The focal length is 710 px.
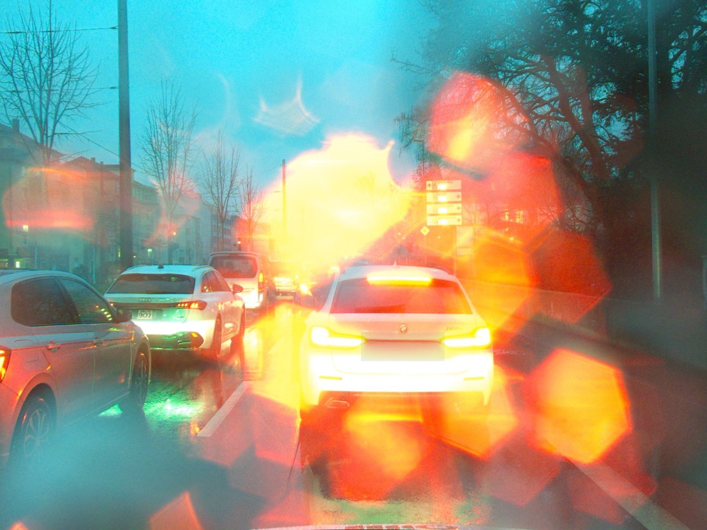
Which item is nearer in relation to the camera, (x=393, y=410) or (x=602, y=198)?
(x=393, y=410)

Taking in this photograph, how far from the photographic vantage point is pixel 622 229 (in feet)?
50.6

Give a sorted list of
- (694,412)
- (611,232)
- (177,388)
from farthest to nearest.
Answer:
(611,232) → (177,388) → (694,412)

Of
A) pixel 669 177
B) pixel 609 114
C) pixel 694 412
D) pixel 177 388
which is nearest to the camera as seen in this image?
pixel 694 412

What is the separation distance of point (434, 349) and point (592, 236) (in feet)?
48.7

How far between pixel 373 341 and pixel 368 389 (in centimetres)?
39

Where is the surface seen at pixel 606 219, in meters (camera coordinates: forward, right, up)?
(15.88, 5.65, 0.98)

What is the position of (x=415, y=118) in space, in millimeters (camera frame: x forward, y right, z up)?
(35457, 3092, 6974)

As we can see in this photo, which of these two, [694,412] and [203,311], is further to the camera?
[203,311]

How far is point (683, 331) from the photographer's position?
996 cm

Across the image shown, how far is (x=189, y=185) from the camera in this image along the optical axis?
79.0 feet

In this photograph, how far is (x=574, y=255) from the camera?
741 inches

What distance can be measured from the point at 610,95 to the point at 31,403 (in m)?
12.7

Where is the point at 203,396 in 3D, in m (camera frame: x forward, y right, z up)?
(10.58, -2.22, -1.85)

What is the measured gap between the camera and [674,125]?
13.8 metres

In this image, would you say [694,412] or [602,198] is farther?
[602,198]

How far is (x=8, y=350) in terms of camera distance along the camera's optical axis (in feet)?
15.2

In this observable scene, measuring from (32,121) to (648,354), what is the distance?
12.0m

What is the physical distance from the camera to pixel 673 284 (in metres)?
14.0

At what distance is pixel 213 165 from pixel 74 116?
20997mm

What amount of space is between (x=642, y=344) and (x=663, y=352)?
776 millimetres

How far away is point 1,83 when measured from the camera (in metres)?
13.9

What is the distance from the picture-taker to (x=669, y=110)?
13758 mm
